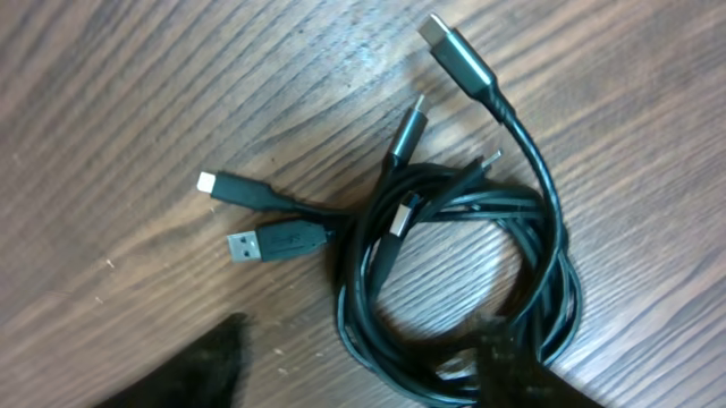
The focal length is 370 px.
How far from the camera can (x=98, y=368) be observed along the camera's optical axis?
0.589 feet

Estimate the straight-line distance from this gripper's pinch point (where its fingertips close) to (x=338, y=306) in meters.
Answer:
0.069

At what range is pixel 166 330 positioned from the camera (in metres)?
0.176

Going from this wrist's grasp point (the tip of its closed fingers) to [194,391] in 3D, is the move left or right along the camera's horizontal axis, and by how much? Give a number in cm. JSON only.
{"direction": "left", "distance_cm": 3.1}

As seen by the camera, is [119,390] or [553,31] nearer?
[553,31]

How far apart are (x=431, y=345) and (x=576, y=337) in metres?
0.071

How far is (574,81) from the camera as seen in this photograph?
156 mm

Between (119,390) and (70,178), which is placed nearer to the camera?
(70,178)

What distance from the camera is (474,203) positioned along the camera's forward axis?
0.497ft

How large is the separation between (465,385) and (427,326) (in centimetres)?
3.2

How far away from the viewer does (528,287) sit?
0.569 feet

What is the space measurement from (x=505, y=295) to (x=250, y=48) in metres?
0.158

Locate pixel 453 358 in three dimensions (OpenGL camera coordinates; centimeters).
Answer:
(4.4, -7.6, -18.0)

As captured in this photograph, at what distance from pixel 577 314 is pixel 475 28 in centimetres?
13.2

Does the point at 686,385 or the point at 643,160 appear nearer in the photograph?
the point at 643,160

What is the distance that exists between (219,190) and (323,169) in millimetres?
46

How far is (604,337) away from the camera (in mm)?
179

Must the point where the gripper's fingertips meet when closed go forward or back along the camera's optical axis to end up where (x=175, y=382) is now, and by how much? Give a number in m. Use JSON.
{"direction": "back", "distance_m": 0.034}

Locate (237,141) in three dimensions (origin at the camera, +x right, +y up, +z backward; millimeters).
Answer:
(-55, 27, -159)

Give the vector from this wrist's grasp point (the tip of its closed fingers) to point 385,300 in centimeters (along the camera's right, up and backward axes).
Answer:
(1.1, -1.2, -7.9)

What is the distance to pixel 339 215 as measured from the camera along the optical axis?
0.164 m

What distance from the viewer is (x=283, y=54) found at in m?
0.152

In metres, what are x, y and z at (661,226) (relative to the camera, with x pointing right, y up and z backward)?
(0.137, -0.010, -0.168)

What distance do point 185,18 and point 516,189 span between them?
0.154 metres

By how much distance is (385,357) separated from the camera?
0.157 metres
